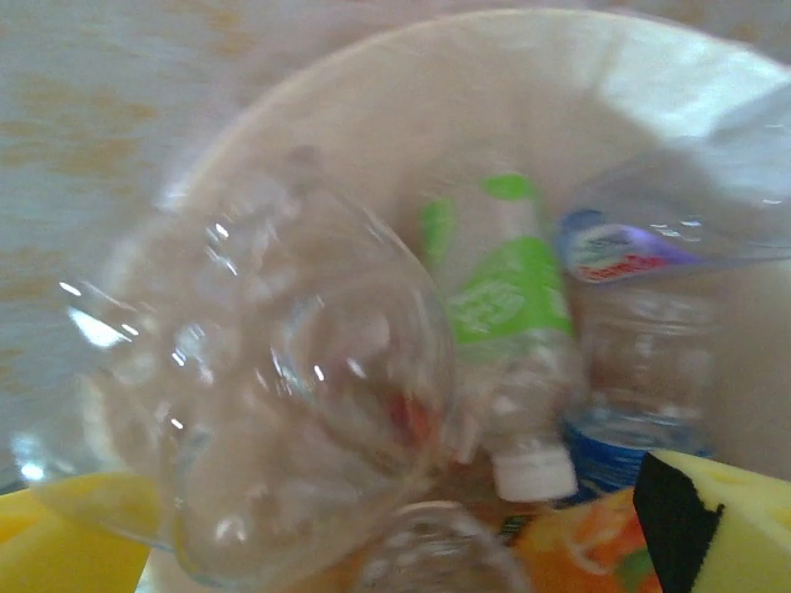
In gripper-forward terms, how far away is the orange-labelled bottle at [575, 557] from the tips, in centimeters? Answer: Around 5.4 cm
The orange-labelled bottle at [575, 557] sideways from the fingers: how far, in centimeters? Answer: 6.9 cm to the right
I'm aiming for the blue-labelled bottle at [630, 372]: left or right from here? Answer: Right
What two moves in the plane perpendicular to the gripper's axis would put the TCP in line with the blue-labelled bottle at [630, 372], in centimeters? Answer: 11.4 cm to the right, then 6.3 cm down
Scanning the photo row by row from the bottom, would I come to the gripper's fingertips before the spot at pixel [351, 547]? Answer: No
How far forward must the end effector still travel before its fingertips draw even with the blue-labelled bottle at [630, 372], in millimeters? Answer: Around 128 mm
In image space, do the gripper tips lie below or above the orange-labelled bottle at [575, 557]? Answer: Above
